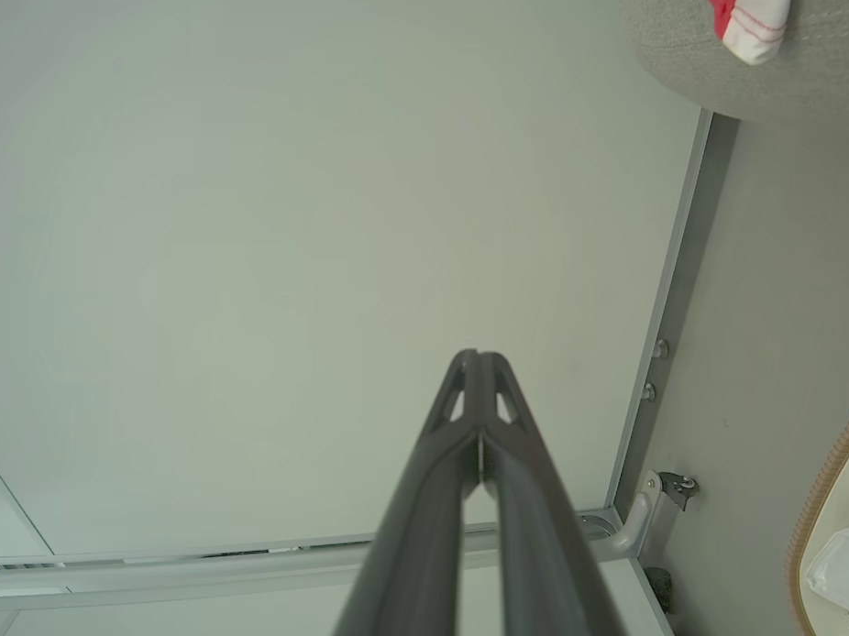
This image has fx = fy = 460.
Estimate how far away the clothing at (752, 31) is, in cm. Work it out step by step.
Actual span ≈ 2.9 cm
Edge pixels: (715, 31), (784, 31)
Span in pixels = 784 − 715 = 69 px
Distance = focal length × actual span / span in pixels = 460 × 2.9 / 69 = 19.3 cm
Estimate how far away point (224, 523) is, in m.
0.935
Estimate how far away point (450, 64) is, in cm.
57.4
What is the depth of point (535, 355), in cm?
81.6
